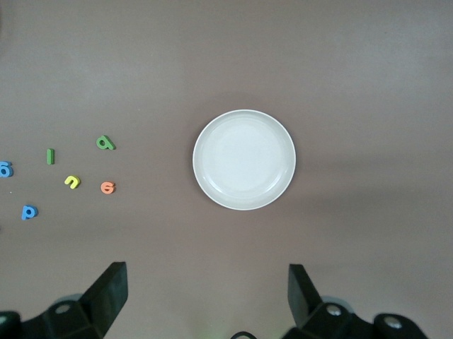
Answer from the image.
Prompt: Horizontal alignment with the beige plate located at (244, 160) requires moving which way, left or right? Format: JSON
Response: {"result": "right"}

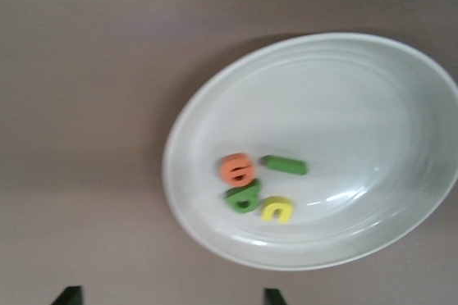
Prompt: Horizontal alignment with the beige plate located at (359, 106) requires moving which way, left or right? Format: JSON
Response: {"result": "right"}

